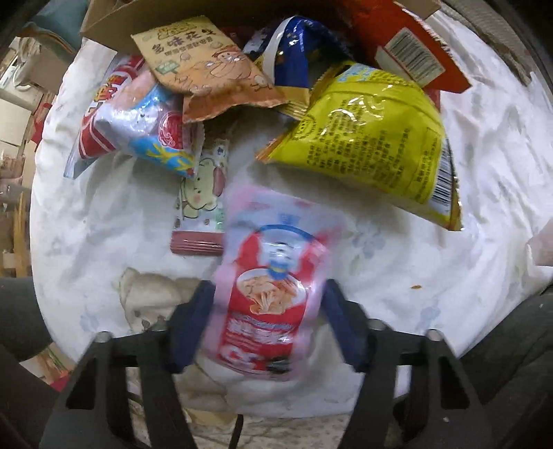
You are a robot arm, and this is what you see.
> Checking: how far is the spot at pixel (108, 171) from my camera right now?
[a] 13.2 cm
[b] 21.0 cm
[a]
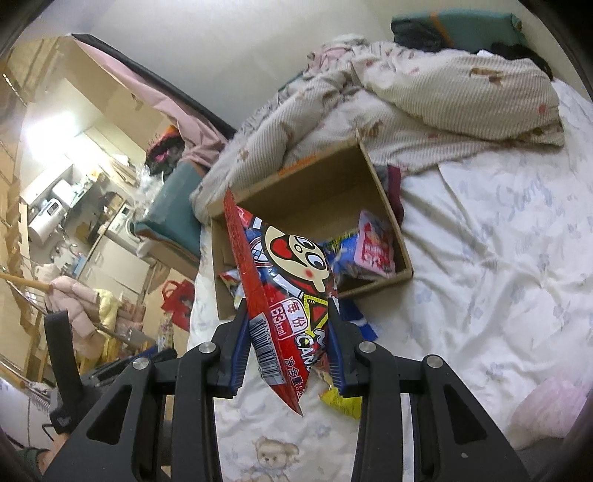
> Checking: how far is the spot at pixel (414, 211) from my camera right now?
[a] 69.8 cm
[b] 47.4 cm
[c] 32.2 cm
[c]
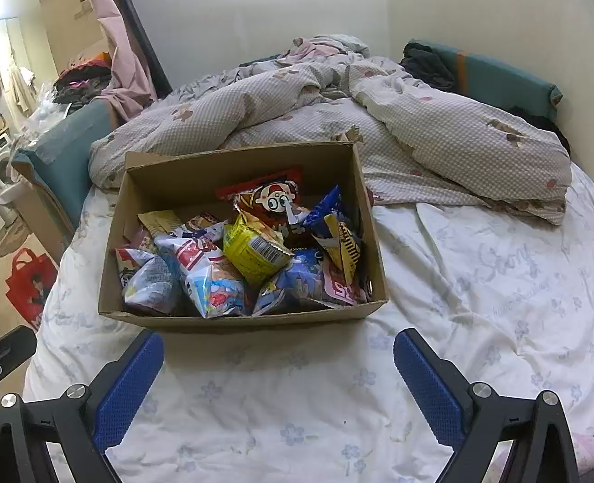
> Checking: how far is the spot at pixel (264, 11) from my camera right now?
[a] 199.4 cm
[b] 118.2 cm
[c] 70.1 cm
[b]
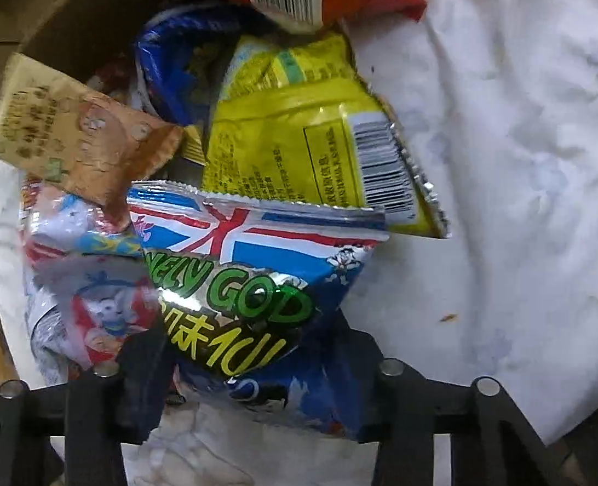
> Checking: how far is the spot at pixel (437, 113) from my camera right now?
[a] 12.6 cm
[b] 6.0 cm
[a]
